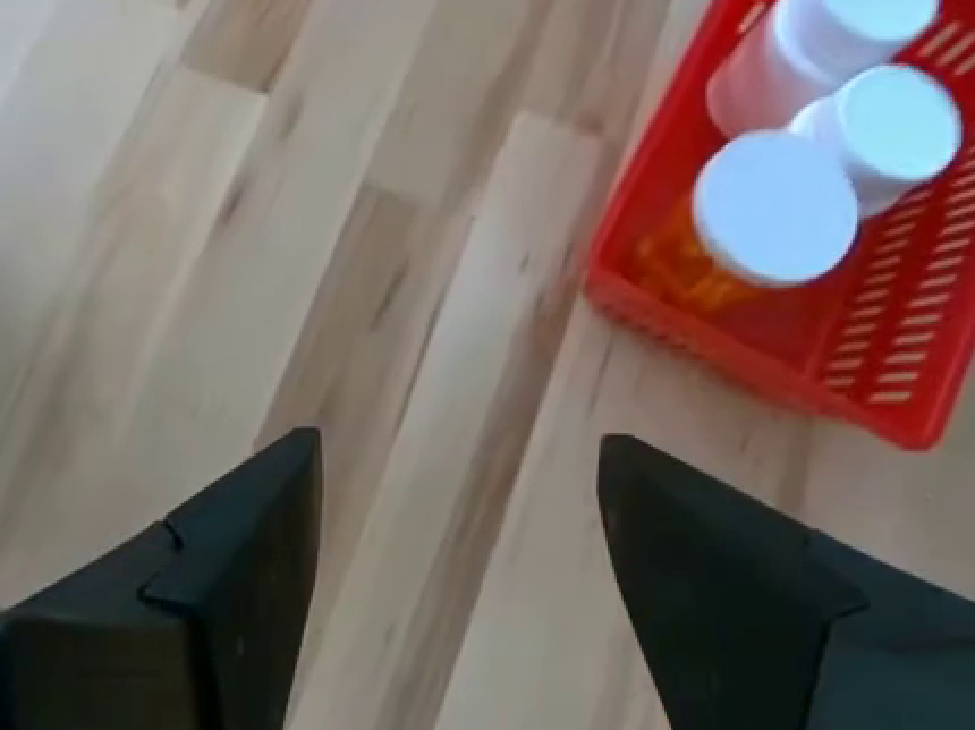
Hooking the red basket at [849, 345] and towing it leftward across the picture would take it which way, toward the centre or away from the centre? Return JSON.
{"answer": "toward the centre"}
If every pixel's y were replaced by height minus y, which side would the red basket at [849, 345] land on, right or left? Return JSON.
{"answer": "right"}
